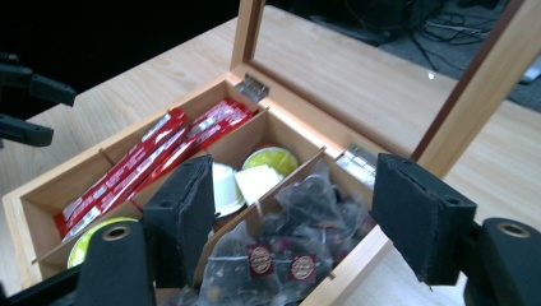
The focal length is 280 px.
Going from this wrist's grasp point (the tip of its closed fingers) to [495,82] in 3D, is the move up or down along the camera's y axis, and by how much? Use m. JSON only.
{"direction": "up", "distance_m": 0.044}

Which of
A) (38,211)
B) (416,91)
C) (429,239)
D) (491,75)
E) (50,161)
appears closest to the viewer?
(429,239)

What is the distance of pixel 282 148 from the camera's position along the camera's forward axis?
0.881 feet

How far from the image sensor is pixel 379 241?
0.172m

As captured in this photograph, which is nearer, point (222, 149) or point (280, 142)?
point (222, 149)

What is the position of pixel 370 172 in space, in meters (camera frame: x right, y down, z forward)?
(0.075, 0.015, 0.206)

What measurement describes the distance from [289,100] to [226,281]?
0.157 m

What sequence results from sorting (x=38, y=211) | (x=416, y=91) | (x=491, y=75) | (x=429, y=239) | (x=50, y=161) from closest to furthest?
(x=429, y=239) < (x=491, y=75) < (x=416, y=91) < (x=38, y=211) < (x=50, y=161)

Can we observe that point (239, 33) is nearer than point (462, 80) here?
No

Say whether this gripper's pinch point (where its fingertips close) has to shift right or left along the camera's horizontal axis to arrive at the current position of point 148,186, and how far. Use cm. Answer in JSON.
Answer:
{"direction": "left", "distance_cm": 10.4}

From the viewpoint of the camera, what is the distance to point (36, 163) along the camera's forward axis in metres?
0.348

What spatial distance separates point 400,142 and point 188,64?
371mm

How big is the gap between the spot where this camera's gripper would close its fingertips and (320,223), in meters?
0.098

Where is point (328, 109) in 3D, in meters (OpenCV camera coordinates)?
(0.049, -0.037, 0.232)

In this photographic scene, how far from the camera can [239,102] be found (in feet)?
0.963

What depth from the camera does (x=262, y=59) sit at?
0.919 feet

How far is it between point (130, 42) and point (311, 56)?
136.8 cm

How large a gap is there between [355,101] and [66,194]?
0.264m

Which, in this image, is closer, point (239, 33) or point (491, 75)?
point (491, 75)

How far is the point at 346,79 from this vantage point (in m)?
0.239

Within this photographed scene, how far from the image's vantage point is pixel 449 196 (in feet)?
0.227

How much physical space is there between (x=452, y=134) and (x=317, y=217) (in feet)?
0.324

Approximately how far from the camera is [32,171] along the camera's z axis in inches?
13.38

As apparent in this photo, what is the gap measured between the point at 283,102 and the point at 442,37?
68.04 inches

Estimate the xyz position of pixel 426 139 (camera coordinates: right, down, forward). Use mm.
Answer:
(100, -8, 176)

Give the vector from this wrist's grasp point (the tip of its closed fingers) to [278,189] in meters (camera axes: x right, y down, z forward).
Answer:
(-0.002, 0.020, 0.092)

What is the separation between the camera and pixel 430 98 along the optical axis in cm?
19.2
